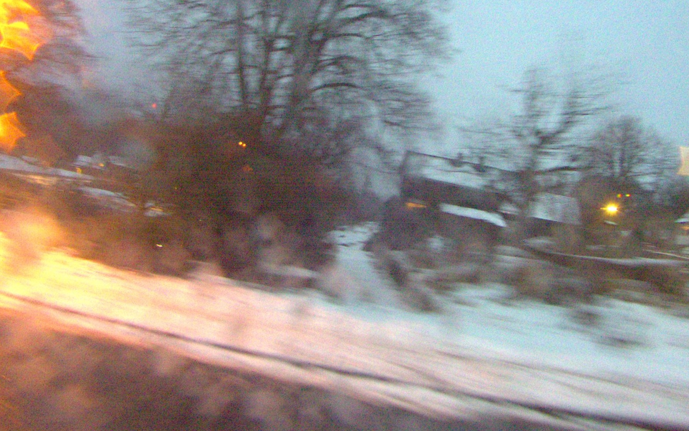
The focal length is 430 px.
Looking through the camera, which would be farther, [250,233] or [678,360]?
[250,233]

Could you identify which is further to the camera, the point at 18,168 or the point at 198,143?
the point at 18,168

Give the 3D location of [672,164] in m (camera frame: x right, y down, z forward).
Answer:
(58.83, -8.76, 75.41)

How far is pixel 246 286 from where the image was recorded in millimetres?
7262

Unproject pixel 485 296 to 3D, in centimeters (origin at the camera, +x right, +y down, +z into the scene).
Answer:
(271, 150, 821)

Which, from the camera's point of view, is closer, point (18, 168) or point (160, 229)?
point (160, 229)

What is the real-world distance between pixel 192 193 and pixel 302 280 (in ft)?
7.77

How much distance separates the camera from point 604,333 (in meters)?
5.87

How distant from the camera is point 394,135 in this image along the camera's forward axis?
1502 cm

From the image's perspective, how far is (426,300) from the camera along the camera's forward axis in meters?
9.29

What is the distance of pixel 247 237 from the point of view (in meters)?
8.38

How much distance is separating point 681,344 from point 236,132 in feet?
25.4

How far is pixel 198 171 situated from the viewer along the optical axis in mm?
7936

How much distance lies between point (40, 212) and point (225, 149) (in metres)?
5.91

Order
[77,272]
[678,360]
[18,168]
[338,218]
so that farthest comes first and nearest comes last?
[18,168] > [338,218] > [77,272] > [678,360]

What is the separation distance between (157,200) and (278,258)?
2.79 meters

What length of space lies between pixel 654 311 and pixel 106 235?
10.4 meters

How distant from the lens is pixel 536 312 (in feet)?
22.4

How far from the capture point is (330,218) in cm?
890

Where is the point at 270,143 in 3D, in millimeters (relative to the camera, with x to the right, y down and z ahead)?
(-1416, -1330, 8493)

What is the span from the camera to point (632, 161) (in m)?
7.84

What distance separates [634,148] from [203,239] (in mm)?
8631

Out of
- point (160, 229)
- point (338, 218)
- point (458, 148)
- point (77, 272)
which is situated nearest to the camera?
point (77, 272)
